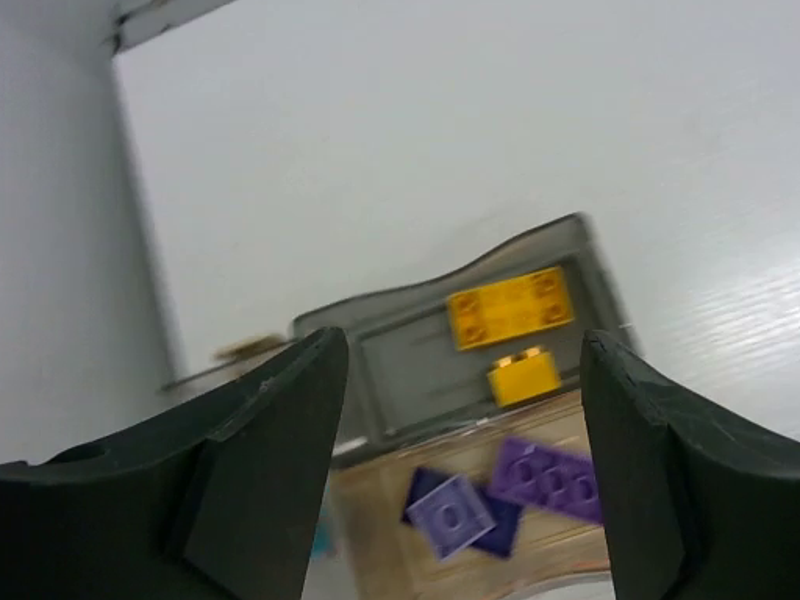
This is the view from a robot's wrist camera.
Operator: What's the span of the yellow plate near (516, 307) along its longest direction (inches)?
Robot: 2.6
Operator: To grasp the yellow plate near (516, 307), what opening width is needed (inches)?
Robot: 1.2
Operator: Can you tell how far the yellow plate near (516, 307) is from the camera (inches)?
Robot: 13.3
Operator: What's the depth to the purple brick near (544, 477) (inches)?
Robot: 12.4
